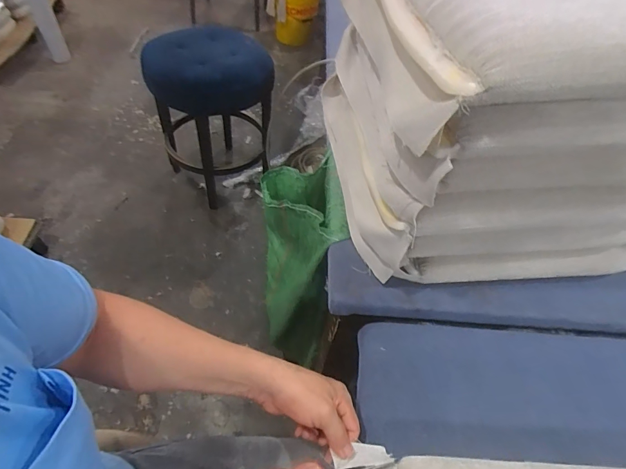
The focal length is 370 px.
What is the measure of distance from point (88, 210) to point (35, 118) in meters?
0.66

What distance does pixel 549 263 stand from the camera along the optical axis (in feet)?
1.81

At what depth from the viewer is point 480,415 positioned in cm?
48.8

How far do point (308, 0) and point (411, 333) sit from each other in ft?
8.11

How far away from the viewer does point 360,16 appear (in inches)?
23.35

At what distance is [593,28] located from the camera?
31.7 cm

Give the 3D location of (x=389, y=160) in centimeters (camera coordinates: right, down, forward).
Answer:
(9.6, -9.3, 46.6)

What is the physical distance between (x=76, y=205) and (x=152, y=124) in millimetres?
601

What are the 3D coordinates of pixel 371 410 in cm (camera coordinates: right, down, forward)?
(7.8, 23.4, 49.5)

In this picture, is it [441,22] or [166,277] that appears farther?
[166,277]

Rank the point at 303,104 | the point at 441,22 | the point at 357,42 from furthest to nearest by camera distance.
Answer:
1. the point at 303,104
2. the point at 357,42
3. the point at 441,22

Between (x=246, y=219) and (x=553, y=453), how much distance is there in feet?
4.34

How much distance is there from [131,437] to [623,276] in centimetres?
83.1

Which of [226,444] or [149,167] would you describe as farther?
[149,167]

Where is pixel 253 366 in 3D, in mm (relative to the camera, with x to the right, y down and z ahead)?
(-68, 151, 423)

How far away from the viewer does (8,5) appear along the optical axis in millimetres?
2048

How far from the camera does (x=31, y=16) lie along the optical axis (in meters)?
2.12

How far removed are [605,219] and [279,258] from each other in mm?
666

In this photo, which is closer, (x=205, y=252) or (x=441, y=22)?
(x=441, y=22)

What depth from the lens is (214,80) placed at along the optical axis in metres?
1.24

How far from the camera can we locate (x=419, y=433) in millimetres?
475

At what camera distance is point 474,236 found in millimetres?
482

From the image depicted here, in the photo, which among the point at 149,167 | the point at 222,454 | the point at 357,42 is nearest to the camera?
the point at 222,454
